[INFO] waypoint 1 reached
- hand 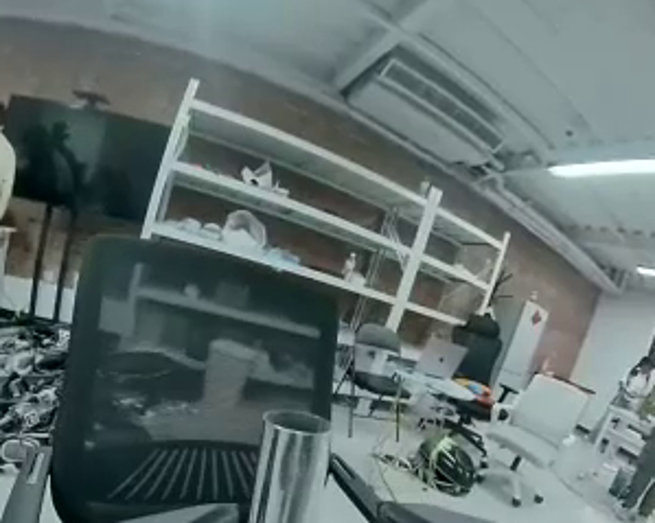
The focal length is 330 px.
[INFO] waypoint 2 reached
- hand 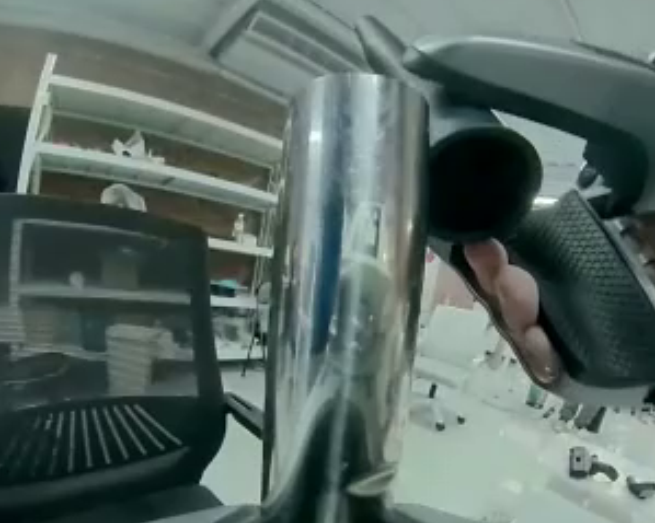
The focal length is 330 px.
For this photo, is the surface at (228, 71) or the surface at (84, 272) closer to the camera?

the surface at (84, 272)

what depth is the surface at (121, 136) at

2.564 m

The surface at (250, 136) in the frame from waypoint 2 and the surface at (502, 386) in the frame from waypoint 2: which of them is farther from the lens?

the surface at (502, 386) in the frame from waypoint 2

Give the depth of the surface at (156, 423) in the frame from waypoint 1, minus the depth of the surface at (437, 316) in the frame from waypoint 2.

-2.475 m

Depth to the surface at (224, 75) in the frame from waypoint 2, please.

3.066 m

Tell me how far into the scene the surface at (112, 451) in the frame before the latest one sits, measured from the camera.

0.396 m

